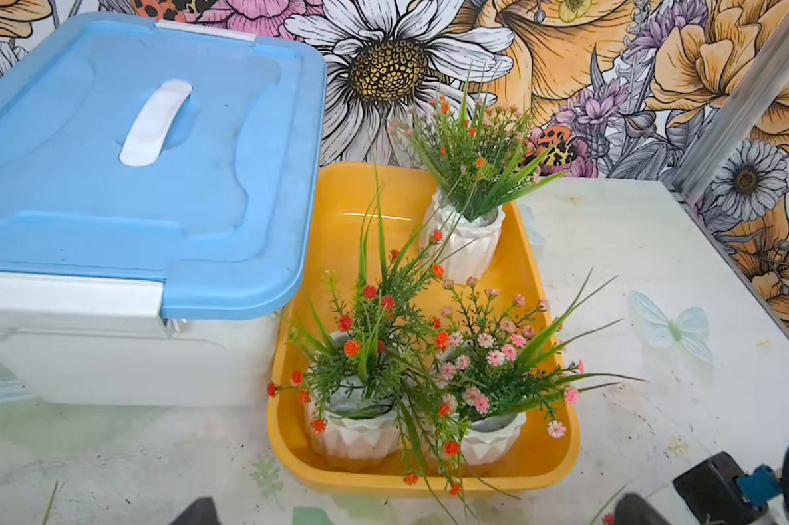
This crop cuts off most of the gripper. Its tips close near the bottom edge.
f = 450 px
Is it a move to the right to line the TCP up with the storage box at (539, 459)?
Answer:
Yes.
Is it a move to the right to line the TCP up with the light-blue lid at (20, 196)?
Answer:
No.
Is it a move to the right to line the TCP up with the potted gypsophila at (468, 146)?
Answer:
Yes.
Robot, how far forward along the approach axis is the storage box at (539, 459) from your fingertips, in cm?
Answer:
20.0cm.
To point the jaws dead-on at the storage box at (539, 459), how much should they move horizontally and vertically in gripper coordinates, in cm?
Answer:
9.7cm right, 20.8cm down.
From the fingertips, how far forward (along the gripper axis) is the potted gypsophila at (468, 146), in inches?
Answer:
16.1in.
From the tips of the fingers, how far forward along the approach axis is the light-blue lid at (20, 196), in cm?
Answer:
20.3cm.
